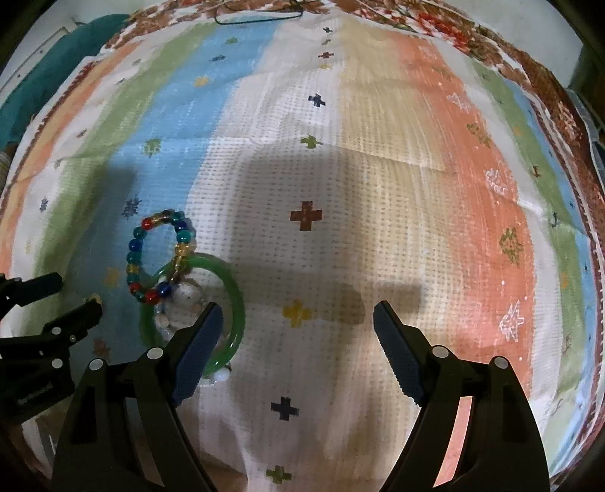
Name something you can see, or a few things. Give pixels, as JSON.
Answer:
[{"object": "green bangle", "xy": [236, 303]}]

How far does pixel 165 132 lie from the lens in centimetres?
17.0

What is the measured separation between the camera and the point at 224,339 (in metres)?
0.120

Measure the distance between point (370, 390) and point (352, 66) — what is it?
31.0 centimetres

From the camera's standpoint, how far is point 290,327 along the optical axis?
12.4cm

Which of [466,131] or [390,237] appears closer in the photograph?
[390,237]

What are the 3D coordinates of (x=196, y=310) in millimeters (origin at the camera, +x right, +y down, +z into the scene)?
(-63, 38, 126)

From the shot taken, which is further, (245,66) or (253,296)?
(245,66)

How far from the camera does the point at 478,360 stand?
0.119 metres

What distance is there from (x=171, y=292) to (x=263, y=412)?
92 mm

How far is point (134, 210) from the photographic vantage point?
0.484ft

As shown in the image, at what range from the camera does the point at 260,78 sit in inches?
7.40

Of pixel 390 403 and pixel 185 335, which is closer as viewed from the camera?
pixel 185 335

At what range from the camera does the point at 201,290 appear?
129mm

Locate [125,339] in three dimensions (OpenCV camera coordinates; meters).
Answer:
(-0.123, 0.064, 0.118)

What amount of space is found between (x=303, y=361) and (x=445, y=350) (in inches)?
3.00

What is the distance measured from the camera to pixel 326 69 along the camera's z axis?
0.652ft

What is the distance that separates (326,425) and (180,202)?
173 mm
